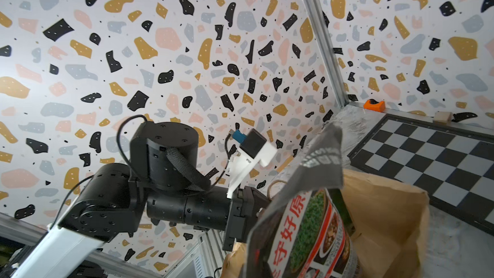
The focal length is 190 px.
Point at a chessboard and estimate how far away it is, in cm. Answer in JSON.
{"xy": [460, 176], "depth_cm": 39.5}
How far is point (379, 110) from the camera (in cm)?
66.4
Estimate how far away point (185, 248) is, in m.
0.770
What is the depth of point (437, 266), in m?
0.367
